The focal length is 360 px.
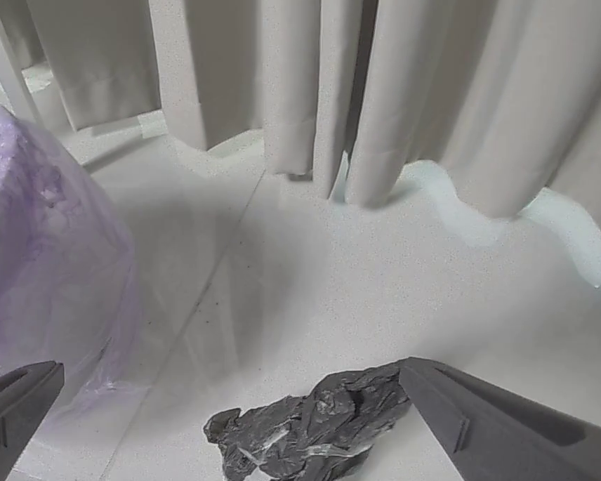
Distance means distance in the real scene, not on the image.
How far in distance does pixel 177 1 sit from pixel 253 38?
107mm

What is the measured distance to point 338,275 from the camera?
41.3cm

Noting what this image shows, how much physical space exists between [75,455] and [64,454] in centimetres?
1.1

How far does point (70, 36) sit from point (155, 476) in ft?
1.74

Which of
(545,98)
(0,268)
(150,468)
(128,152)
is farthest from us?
(128,152)

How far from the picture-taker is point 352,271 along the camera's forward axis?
1.367 feet

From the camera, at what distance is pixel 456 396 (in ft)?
0.27

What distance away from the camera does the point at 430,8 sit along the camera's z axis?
10.35 inches

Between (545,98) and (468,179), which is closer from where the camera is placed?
(545,98)

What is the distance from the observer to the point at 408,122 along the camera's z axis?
14.24 inches

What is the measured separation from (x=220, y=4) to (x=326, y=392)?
0.38 metres

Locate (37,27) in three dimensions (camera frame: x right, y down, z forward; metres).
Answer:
(-0.341, -0.278, 0.345)

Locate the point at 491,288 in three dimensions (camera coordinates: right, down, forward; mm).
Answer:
(223, 60, 414)

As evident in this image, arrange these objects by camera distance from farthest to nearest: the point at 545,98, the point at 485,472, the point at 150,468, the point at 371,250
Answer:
the point at 371,250 > the point at 545,98 > the point at 150,468 > the point at 485,472

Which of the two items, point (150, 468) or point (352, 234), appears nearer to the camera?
point (150, 468)

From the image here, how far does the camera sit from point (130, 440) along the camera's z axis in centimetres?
28.9

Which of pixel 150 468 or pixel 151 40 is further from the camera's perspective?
pixel 151 40

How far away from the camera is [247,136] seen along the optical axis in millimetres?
538

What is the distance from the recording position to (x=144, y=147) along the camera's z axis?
0.51 metres

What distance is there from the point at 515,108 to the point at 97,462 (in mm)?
531

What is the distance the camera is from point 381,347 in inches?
14.51

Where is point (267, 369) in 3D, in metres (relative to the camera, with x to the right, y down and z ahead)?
(-0.029, 0.125, 0.347)

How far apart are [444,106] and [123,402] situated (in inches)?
18.77
